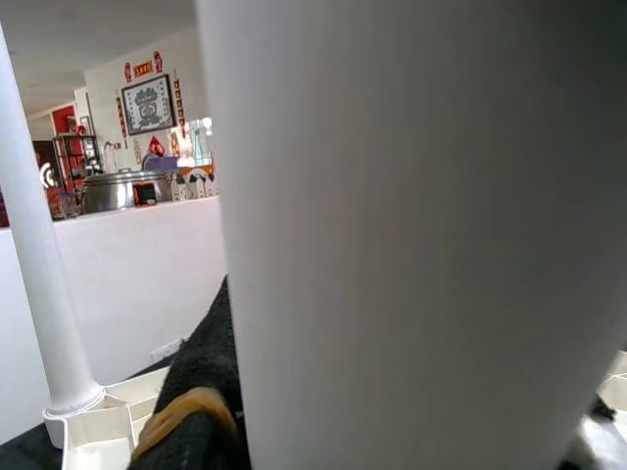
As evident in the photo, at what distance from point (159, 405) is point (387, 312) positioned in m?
0.044

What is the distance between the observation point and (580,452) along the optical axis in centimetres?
6.4

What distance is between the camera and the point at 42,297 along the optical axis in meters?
0.390

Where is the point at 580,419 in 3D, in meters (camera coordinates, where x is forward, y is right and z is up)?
(0.063, 0.043, -0.030)

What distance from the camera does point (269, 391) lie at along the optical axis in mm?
61

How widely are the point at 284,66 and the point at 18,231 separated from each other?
43.2 cm

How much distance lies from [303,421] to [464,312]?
2.9 cm

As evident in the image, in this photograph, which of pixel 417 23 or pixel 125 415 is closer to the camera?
pixel 417 23

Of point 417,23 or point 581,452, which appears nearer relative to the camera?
point 417,23

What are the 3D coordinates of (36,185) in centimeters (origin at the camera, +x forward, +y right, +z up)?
(38.8, -26.7, 4.4)

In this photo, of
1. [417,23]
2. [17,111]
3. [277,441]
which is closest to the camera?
[417,23]

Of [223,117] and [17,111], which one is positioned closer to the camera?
[223,117]

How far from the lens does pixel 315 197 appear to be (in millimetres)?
48

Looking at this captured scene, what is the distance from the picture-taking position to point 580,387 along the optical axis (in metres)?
0.058

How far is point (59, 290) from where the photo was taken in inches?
15.81

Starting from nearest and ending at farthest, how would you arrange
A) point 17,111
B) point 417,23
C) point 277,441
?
point 417,23
point 277,441
point 17,111

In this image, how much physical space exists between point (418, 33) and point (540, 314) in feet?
0.123

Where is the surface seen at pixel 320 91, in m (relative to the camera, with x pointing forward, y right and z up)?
(0.044, 0.001, 0.016)

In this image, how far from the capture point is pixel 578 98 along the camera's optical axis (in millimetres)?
42

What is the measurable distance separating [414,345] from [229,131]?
0.037m

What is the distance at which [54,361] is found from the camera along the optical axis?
401mm

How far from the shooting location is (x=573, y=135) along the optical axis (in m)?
0.043

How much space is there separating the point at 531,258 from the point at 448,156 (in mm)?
17
